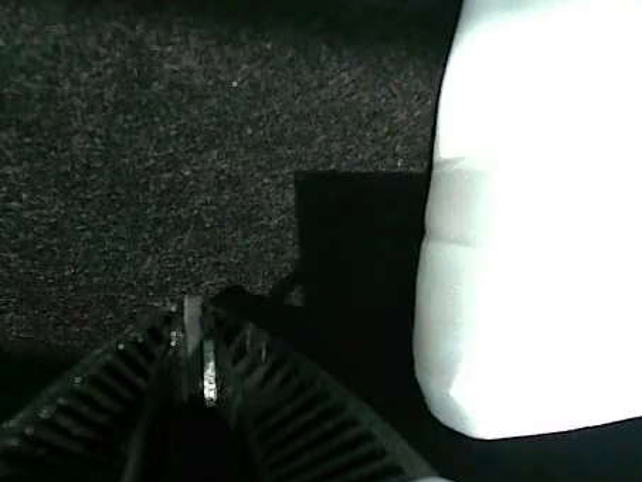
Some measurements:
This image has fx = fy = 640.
[INFO] nearest pick (the spot at pixel column 618, row 17, the spot at pixel column 580, row 447): the spot at pixel column 618, row 17
[INFO] the spot at pixel column 91, row 0 or the spot at pixel column 404, row 353 in front: the spot at pixel column 91, row 0
[INFO] distance camera to the spot at pixel column 457, row 63: 0.135 m
[INFO] the spot at pixel column 580, row 447 to the spot at pixel column 457, row 63 dist: 0.117 m
[INFO] true distance the spot at pixel column 386, row 370 to the spot at pixel column 404, row 353: 0.007 m
[INFO] range the spot at pixel column 618, row 17 to the spot at pixel column 91, row 0: 0.103 m
[INFO] distance camera to the spot at pixel column 500, row 156: 0.146 m
[INFO] the spot at pixel column 386, row 370 range from camera: 0.167 m
